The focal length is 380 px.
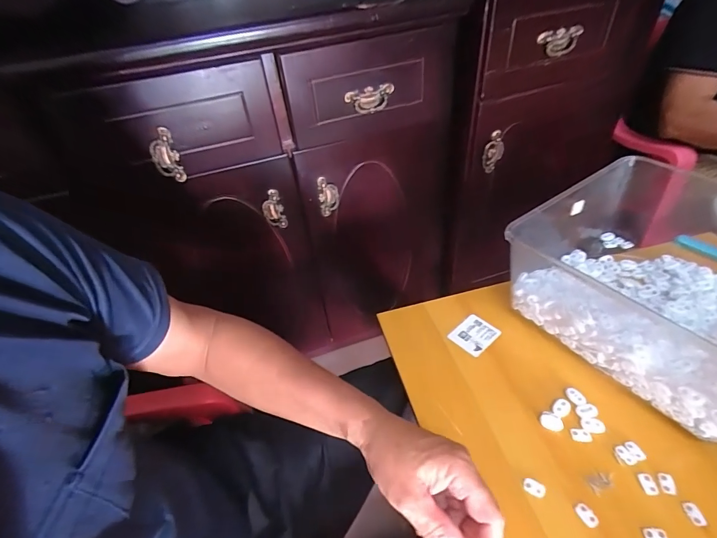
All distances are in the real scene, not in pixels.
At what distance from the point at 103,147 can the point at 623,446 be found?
768 mm

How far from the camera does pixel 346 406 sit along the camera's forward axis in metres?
0.350

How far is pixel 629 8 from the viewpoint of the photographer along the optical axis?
2.231ft

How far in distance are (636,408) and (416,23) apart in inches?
24.29

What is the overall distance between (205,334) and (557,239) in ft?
1.911

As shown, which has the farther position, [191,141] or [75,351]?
[191,141]

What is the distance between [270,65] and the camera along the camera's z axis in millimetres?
578

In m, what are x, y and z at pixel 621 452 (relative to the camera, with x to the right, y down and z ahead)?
(0.276, 0.193, 0.396)

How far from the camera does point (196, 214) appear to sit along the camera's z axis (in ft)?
2.217

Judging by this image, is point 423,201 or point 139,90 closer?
point 139,90

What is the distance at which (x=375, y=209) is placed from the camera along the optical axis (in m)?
0.846

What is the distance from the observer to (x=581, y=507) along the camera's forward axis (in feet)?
1.193

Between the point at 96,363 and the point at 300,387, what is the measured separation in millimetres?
174

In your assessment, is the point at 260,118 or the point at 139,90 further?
the point at 260,118

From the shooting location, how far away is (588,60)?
722 millimetres

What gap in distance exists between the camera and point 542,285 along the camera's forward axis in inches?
20.52

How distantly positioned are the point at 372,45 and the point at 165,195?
41.5 centimetres

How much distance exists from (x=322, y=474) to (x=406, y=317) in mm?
235

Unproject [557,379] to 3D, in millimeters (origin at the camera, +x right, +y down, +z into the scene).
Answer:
(244, 136, 463)

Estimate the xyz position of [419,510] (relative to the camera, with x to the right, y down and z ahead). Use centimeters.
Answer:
(4.7, 18.5, 29.0)

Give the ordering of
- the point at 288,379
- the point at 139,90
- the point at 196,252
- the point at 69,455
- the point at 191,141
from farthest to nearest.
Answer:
the point at 196,252 → the point at 191,141 → the point at 139,90 → the point at 288,379 → the point at 69,455

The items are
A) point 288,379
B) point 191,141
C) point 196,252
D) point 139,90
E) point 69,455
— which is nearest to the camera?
point 69,455

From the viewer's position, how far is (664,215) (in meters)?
0.883
